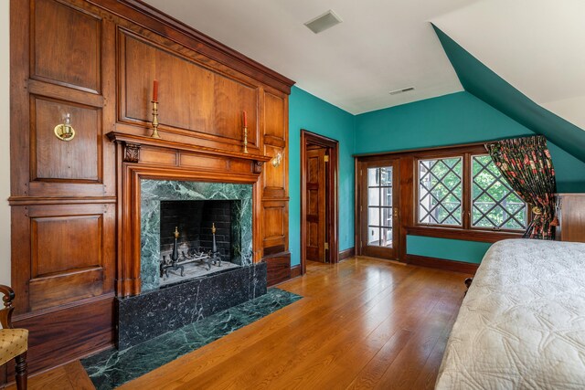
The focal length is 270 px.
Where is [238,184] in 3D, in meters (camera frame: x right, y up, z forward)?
(-0.61, 0.12, 3.00)

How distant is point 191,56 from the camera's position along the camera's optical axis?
8.62 feet

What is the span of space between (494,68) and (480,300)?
94.9 inches

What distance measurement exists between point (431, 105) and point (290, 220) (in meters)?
2.94

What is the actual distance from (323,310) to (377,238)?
2586mm

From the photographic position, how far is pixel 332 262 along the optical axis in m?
4.62

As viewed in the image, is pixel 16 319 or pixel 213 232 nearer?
pixel 16 319

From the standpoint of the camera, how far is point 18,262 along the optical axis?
1.74 m

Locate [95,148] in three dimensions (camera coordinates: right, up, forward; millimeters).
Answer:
(-1509, 357, 2045)

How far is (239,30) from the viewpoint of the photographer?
2531 mm

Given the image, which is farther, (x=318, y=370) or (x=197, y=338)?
(x=197, y=338)

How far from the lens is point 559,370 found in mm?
699

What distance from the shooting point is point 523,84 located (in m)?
2.46

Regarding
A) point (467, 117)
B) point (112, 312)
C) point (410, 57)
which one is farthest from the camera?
point (467, 117)

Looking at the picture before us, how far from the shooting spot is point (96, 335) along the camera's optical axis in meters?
2.02

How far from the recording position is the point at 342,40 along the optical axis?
106 inches

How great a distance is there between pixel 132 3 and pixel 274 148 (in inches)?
77.6

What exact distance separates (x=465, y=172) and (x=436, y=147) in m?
0.56

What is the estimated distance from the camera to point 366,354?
6.49ft

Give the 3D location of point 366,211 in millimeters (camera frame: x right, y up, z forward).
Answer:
(1420, -314, 5086)

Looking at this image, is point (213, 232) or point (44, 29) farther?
point (213, 232)

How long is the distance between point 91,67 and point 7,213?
3.86ft

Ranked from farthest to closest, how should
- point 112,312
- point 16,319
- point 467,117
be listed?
point 467,117, point 112,312, point 16,319
